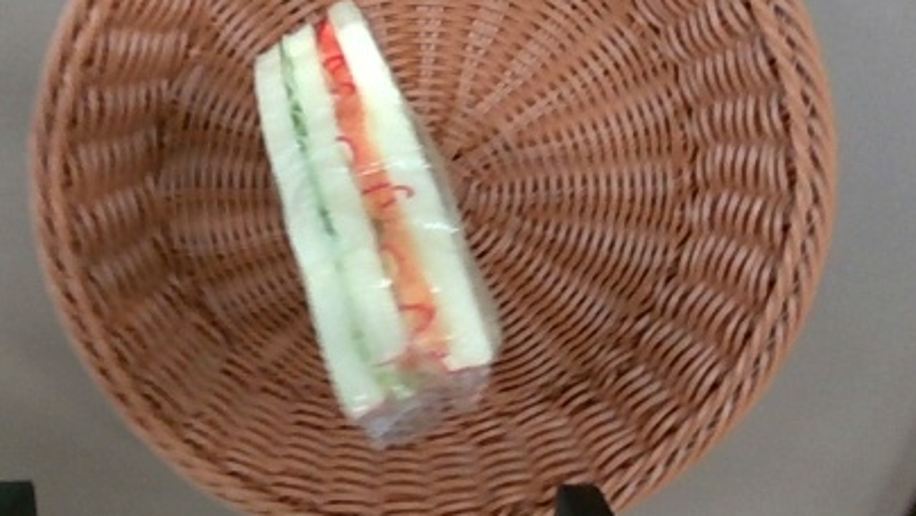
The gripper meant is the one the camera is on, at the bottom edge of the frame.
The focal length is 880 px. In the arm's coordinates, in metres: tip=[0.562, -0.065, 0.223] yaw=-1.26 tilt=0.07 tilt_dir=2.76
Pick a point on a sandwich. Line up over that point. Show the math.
Sandwich: at (374, 216)
Where the gripper would land: (342, 305)
Gap right in the image ≈ 0.010 m
Gap up in the image ≈ 0.025 m
Image right, in the arm's axes = (cos(yaw), sin(yaw)) = (cos(-1.26), sin(-1.26)) = (0.306, -0.952)
Image up, in the arm's axes = (-sin(yaw), cos(yaw)) = (0.952, 0.306)
Move = gap right × image right + gap up × image up = 0.010 × (0.306, -0.952) + 0.025 × (0.952, 0.306) = (0.027, -0.002) m
New position = tip + move = (0.562, -0.065) + (0.027, -0.002) = (0.589, -0.067) m
Length of the move = √(0.027² + (-0.002)²) = 0.027 m
Lined up to begin with (within 0.02 m)? 0.027 ≥ 0.02, so no
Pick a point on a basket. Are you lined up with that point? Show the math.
Basket: at (634, 112)
Where the gripper would land: (342, 305)
Gap right in the image ≈ 0.111 m
Gap up in the image ≈ 0.048 m
Image right, in the arm's axes = (cos(yaw), sin(yaw)) = (cos(-1.26), sin(-1.26)) = (0.306, -0.952)
Image up, in the arm's axes = (-sin(yaw), cos(yaw)) = (0.952, 0.306)
Move = gap right × image right + gap up × image up = 0.111 × (0.306, -0.952) + 0.048 × (0.952, 0.306) = (0.080, -0.091) m
New position = tip + move = (0.562, -0.065) + (0.080, -0.091) = (0.642, -0.156) m
Length of the move = √(0.080² + (-0.091)²) = 0.121 m
Lined up (within 0.02 m)? 0.121 ≥ 0.02, so no
